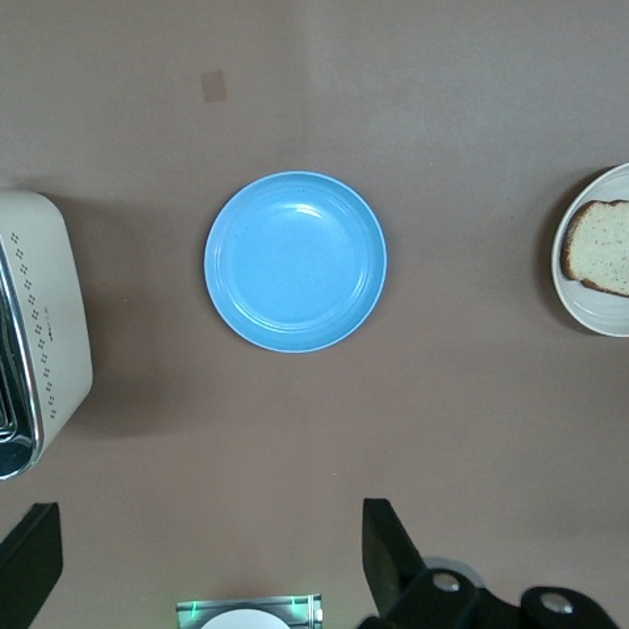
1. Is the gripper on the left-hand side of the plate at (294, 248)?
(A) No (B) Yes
B
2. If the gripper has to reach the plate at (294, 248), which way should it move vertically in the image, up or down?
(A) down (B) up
B
